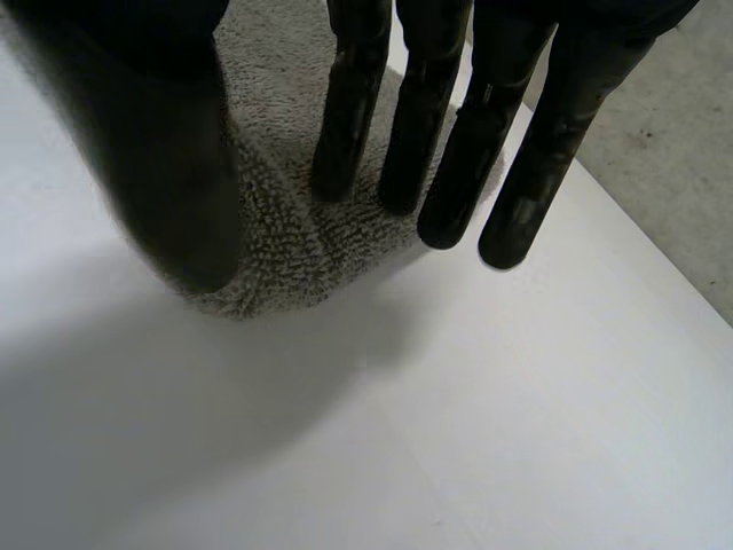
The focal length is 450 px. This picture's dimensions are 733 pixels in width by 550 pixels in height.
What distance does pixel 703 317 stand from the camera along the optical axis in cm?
52.1

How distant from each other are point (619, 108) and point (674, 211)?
144mm

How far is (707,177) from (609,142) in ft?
0.374

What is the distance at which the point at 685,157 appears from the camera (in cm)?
52.9

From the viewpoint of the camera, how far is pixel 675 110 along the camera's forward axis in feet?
1.719

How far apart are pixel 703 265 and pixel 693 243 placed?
0.096 ft

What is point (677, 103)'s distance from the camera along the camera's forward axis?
0.521 metres

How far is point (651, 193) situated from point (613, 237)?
107 mm

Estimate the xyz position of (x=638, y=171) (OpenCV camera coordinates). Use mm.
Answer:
(347, -125, 562)

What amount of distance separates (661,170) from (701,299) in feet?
0.542

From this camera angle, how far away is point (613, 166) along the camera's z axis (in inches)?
22.72

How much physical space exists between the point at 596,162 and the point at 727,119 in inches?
5.40

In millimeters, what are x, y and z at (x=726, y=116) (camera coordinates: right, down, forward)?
(406, -173, 498)

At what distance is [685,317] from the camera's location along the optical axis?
1.646 feet

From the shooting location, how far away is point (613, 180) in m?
0.581

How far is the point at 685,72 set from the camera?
509 mm

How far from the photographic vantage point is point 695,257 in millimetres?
549

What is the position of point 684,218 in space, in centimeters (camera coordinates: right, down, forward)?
(39.3, -6.5, 54.6)
